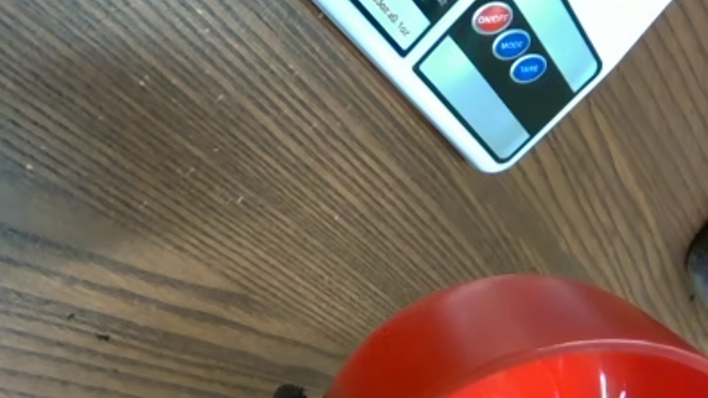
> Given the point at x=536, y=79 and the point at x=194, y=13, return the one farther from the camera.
the point at x=536, y=79
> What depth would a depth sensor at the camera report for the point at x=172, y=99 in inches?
7.1 in
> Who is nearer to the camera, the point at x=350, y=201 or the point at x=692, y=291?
the point at x=350, y=201
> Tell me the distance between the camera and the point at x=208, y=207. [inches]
8.0 in
